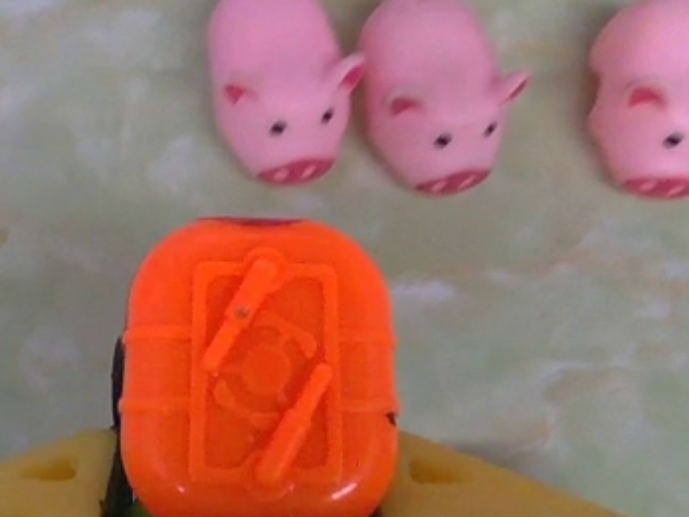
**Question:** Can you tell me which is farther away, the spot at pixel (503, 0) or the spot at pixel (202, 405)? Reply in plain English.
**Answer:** The spot at pixel (503, 0) is deeper.

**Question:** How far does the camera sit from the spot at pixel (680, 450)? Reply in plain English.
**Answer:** The spot at pixel (680, 450) sits about 7.2 inches away.

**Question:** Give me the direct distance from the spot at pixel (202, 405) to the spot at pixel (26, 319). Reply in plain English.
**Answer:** It's about 4.5 inches.

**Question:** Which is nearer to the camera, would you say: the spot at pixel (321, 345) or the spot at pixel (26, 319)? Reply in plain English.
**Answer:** The nearer one is the spot at pixel (321, 345).

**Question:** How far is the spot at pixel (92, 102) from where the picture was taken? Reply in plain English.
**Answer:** 7.2 inches, roughly.

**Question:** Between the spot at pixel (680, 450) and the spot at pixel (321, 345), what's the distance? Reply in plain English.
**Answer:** The distance is about 5.4 inches.

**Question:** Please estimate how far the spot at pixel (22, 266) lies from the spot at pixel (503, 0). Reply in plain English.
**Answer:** roughly 5.5 inches

